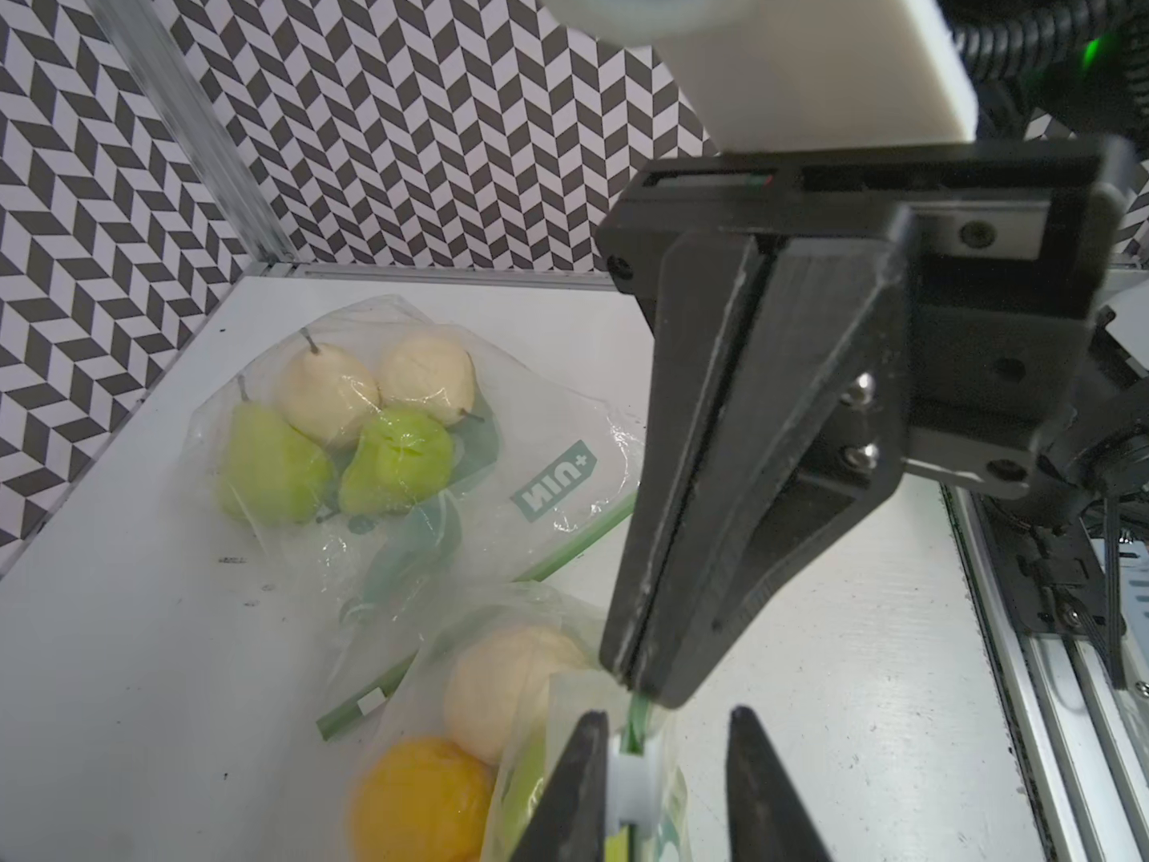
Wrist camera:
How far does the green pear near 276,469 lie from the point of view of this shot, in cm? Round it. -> I'd say 37 cm.
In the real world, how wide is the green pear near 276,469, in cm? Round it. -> 7 cm
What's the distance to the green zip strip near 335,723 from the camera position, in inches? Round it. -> Close to 13 in.
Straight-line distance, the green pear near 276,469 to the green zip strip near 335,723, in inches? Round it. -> The distance is about 6 in.
